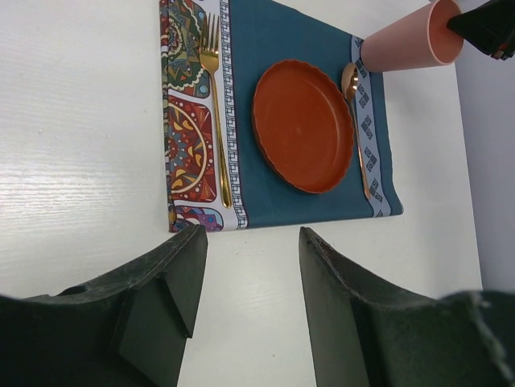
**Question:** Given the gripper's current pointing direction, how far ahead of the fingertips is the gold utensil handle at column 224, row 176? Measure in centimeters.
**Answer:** About 15.0 cm along the axis.

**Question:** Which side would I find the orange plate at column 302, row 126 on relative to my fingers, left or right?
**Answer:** For the orange plate at column 302, row 126, it's right.

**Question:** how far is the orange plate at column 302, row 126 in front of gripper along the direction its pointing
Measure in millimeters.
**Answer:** The orange plate at column 302, row 126 is 260 mm ahead.

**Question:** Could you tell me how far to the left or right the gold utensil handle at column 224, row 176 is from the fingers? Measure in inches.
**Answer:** For the gold utensil handle at column 224, row 176: 1.5 in left.

